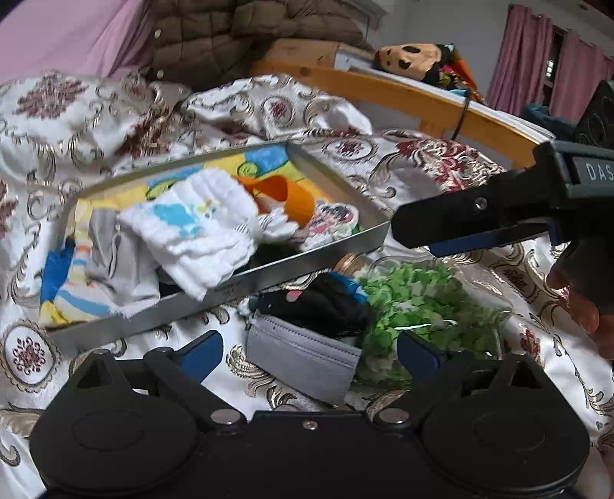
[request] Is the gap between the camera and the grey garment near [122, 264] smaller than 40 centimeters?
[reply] Yes
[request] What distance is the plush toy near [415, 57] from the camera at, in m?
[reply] Around 0.525 meters.
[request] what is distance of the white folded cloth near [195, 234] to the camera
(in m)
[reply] Approximately 0.206 meters.
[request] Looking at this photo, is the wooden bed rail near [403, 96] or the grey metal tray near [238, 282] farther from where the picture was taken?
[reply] The wooden bed rail is farther.
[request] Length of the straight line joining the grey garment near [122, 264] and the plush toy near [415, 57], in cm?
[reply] 71.8 centimeters or so.
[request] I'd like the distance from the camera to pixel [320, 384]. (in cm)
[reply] It's roughly 18.9 centimeters from the lens.
